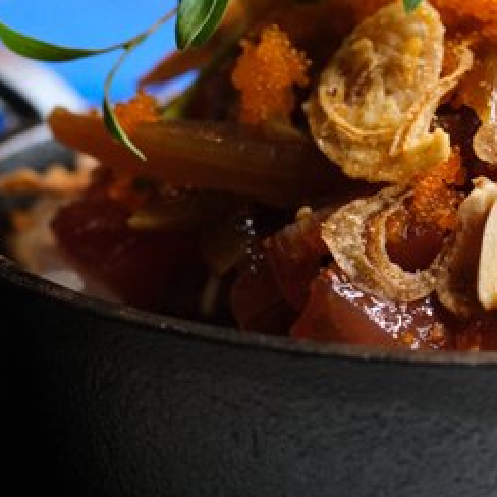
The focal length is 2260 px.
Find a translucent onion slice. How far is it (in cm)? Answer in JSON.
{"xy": [208, 157], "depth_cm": 28.1}
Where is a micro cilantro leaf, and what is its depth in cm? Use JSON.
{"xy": [41, 45], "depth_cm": 27.8}
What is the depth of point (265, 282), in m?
0.27
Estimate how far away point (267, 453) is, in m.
0.25
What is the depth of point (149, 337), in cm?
25.1
